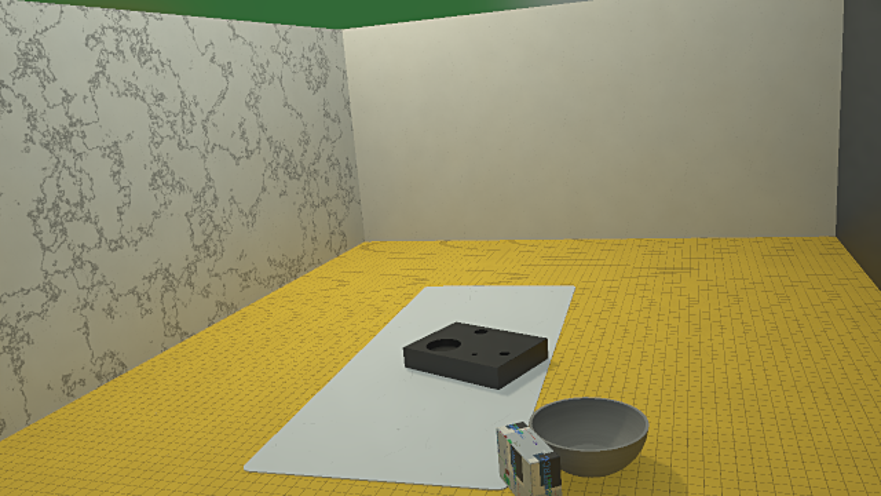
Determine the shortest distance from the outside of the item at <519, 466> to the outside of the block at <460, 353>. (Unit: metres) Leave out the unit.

0.19

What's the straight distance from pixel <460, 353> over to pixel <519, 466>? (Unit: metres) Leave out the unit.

0.32

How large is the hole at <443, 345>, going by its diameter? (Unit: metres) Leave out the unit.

0.05

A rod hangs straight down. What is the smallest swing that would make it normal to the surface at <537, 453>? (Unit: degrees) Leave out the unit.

1

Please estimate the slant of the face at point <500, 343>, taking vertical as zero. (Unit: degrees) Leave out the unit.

90

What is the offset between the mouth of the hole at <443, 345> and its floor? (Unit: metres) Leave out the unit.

0.01

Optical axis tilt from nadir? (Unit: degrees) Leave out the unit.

77

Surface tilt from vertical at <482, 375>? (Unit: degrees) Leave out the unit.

0

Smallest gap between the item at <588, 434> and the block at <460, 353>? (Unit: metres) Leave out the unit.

0.15

